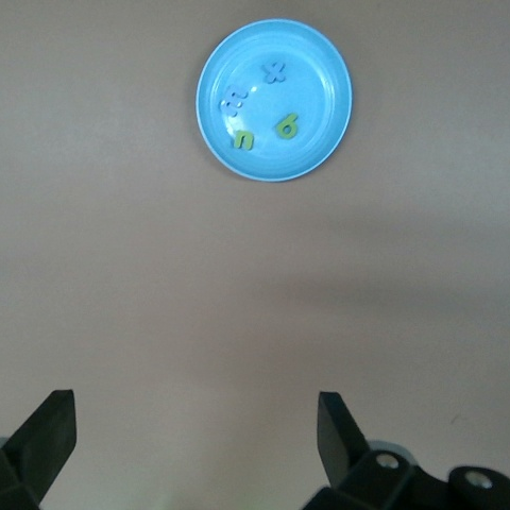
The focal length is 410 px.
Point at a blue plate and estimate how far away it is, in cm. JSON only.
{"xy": [274, 87], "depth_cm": 54.5}
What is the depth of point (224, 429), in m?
0.656
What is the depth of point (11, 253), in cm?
61.4
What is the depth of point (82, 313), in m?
0.628
